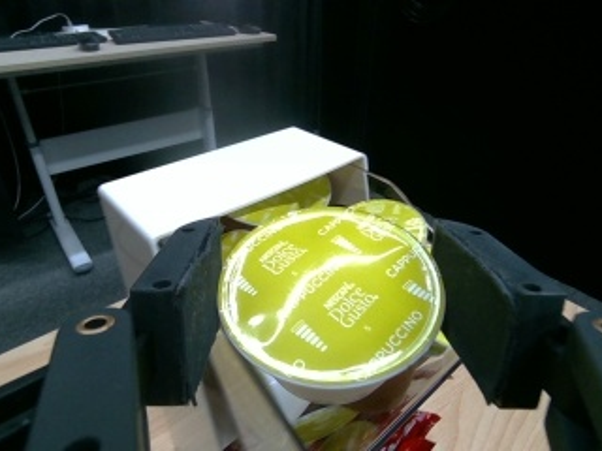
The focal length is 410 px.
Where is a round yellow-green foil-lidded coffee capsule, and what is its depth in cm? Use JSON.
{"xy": [332, 288], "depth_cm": 9.0}
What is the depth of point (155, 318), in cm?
7.0
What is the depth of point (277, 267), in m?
0.093
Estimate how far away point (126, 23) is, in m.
1.639
